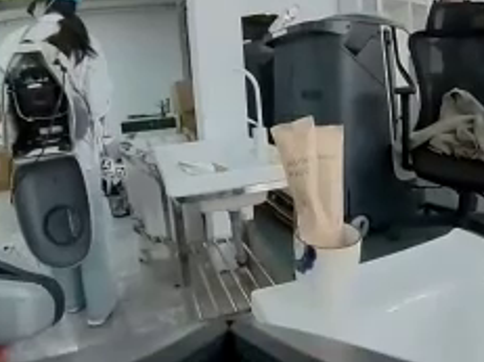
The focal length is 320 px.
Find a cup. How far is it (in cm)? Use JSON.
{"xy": [327, 268], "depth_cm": 32.8}
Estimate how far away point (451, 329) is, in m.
0.301
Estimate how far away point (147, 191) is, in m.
1.901
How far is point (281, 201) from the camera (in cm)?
172.6
